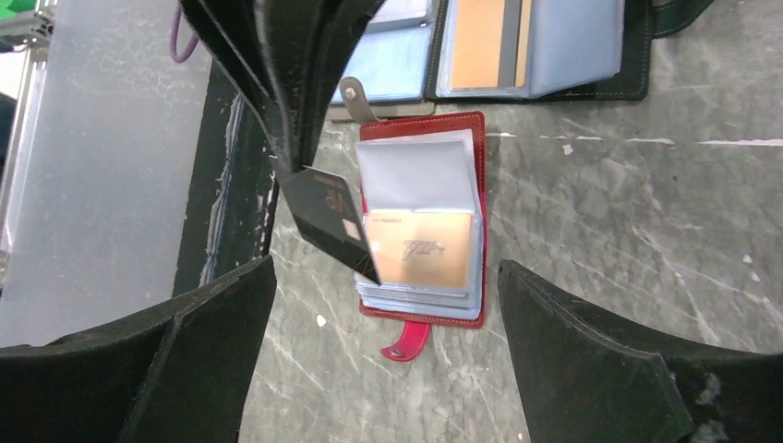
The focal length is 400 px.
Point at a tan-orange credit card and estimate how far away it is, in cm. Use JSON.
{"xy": [419, 240], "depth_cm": 30.1}
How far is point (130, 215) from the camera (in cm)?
48.5
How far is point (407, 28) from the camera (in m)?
0.33
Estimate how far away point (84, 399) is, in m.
0.06
